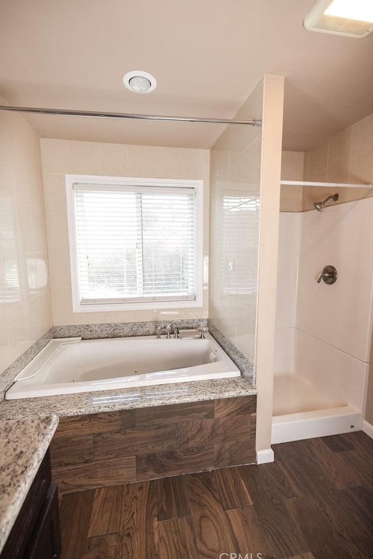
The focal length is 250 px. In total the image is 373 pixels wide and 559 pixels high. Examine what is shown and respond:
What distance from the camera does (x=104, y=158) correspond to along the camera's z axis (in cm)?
224

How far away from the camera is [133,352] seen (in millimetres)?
2291

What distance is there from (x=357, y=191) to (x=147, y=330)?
211 cm

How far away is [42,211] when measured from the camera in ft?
7.00

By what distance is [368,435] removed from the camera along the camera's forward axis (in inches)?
74.1

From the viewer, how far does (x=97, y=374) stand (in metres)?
2.22

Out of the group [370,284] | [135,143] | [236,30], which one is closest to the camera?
[236,30]

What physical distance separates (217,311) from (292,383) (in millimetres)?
1085

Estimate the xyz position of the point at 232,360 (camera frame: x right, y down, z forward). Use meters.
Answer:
(0.34, 0.61, 1.91)

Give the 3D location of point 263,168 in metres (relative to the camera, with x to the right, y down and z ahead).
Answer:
(0.44, -0.63, 1.43)

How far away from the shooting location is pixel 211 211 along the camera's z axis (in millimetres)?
2384

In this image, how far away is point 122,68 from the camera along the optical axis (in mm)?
1314

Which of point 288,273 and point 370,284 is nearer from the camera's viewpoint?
point 370,284

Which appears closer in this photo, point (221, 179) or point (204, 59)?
point (204, 59)

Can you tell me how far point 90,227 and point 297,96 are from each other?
1.86 meters

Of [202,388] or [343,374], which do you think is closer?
[202,388]

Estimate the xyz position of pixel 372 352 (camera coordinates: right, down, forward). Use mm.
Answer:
(1356, 531, 1846)

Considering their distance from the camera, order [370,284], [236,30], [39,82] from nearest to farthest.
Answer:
[236,30], [39,82], [370,284]

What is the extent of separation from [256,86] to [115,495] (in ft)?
8.18

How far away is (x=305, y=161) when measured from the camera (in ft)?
8.24

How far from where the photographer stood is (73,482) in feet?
4.79

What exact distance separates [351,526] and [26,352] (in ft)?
7.11

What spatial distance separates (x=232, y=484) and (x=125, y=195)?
2.31 m
